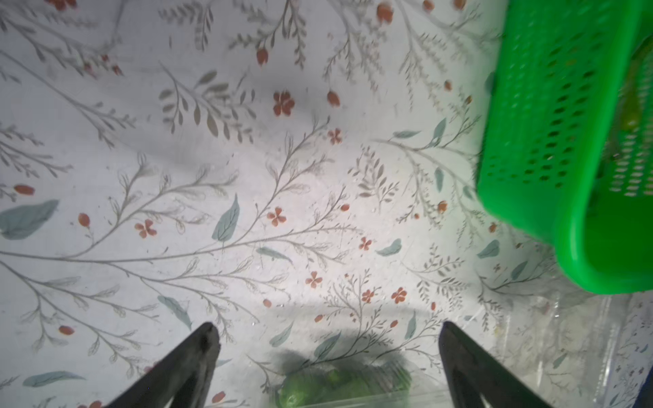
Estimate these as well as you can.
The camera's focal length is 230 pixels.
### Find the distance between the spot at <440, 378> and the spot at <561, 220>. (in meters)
0.225 m

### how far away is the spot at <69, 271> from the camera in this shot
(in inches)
5.7 in

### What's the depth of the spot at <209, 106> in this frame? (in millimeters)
154 mm

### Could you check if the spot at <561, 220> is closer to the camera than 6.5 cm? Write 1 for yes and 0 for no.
0

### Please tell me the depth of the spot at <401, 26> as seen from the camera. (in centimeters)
18.4 cm

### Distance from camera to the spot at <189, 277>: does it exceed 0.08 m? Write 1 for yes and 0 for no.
1

